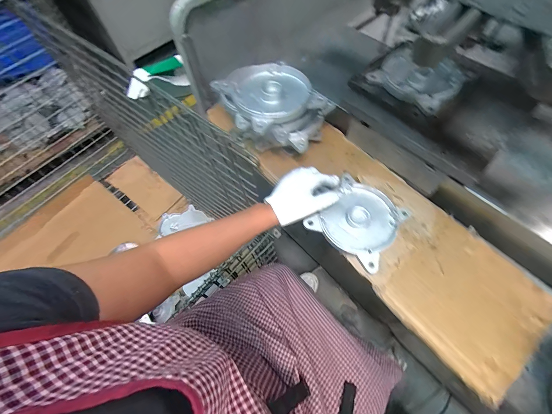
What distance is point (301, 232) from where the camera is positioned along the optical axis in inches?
49.26

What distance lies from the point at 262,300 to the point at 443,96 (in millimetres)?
528

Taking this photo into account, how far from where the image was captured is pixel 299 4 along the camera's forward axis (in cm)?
64.8

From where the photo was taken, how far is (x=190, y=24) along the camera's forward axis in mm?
488

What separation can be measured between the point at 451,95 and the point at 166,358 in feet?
1.913

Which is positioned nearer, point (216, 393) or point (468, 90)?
point (216, 393)

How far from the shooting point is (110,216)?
1.263 metres

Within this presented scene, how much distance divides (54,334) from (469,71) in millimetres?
696

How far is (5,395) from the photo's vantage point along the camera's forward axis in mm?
155

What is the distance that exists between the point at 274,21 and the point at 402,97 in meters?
0.371

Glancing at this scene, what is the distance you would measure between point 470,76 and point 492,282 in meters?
0.371

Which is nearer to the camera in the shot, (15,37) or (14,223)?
(15,37)

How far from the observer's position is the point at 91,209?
125.8cm

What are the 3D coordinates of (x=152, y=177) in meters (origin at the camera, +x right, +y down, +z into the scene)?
(-0.624, -0.150, 1.336)

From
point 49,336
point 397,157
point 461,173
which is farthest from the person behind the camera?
point 397,157

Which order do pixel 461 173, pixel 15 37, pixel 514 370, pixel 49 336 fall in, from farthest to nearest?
pixel 15 37 → pixel 461 173 → pixel 514 370 → pixel 49 336

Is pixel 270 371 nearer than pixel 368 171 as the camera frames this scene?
Yes

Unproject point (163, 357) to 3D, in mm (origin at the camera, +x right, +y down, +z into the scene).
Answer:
(-96, 129, 226)

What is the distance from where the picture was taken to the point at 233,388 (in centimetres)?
24.7

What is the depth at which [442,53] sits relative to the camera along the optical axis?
24.0 centimetres

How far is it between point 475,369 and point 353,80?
1.687 feet

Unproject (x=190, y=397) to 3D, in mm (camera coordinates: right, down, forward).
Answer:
(-56, 125, 173)

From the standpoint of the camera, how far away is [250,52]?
26.00 inches
